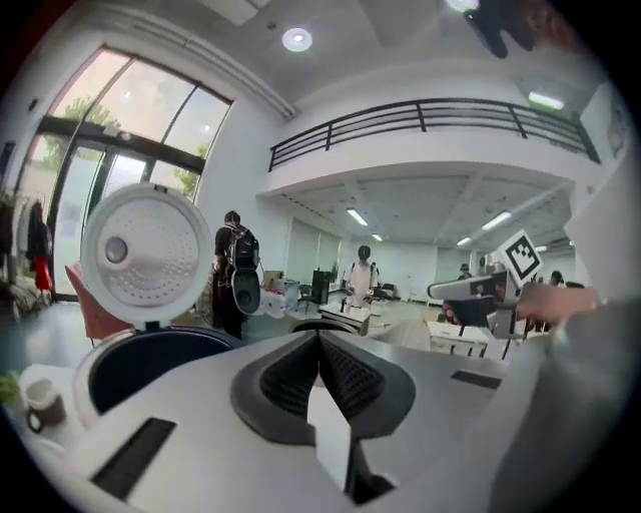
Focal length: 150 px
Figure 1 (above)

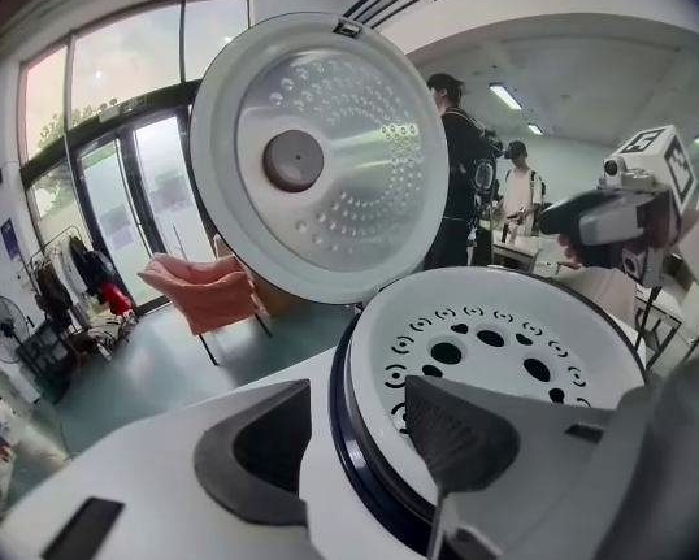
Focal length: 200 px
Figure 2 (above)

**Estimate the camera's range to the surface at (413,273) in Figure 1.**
5.12 meters

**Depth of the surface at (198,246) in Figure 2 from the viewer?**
2.27 meters

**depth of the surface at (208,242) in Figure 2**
2.33 meters

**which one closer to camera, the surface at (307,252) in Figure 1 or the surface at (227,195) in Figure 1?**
the surface at (227,195) in Figure 1

